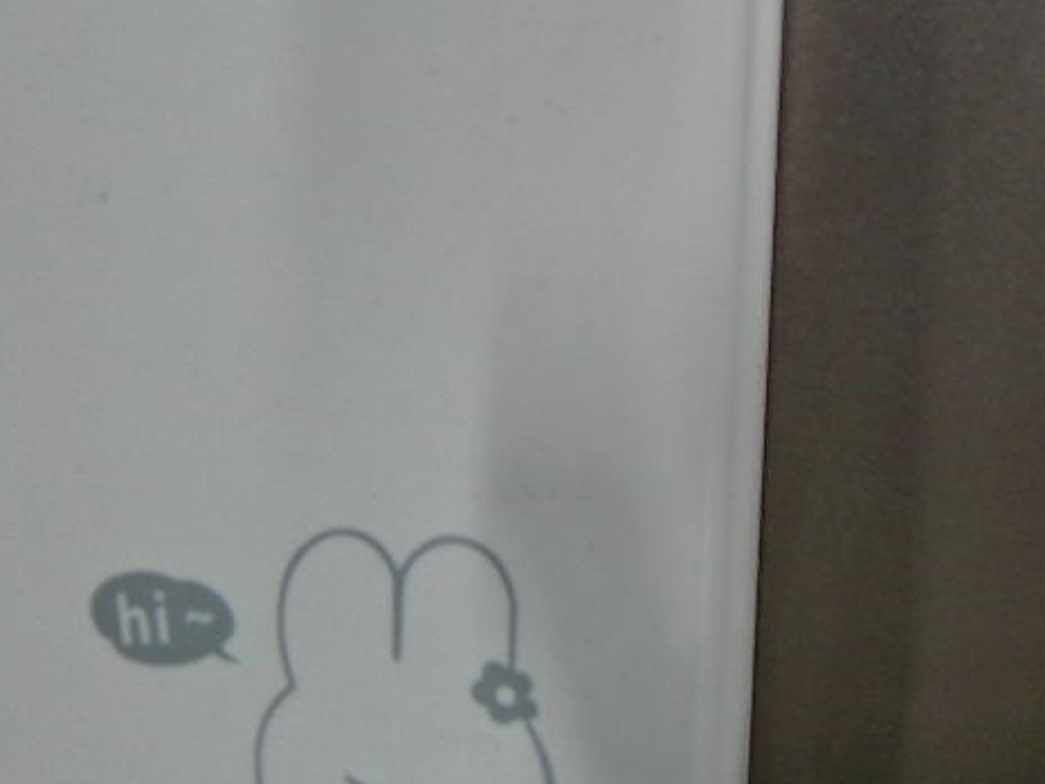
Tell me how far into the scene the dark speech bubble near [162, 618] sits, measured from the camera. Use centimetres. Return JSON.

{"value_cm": 18}

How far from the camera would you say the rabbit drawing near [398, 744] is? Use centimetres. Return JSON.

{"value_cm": 17}

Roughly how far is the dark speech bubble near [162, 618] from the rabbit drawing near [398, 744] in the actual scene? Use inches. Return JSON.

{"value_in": 2}

